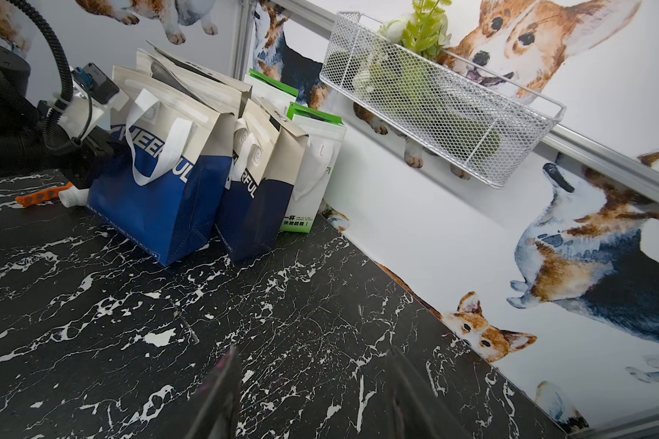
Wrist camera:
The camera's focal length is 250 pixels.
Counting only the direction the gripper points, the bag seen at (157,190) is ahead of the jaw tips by 300 millimetres.
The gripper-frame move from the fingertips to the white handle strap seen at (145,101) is 248 millimetres to the left, 69 millimetres up and 328 millimetres forward.
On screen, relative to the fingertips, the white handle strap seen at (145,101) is higher.
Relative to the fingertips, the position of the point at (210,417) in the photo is lower.
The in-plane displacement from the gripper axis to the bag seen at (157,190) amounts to 247 millimetres to the left and 48 millimetres down.
